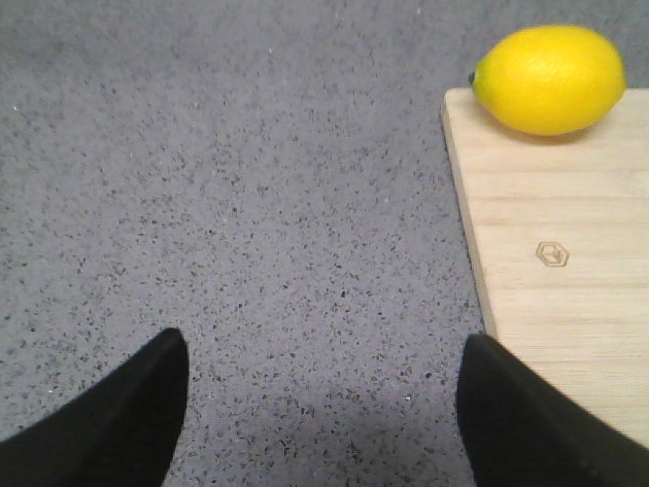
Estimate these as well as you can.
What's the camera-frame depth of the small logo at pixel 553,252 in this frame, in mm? 282 millimetres.
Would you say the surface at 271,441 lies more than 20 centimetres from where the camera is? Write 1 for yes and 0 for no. 1
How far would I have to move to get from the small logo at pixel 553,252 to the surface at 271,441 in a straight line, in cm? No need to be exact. 18 centimetres.
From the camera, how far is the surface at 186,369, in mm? 112 millimetres.
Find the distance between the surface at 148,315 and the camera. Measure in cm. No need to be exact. 28 centimetres.
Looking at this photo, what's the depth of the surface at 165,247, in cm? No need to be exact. 30 centimetres.
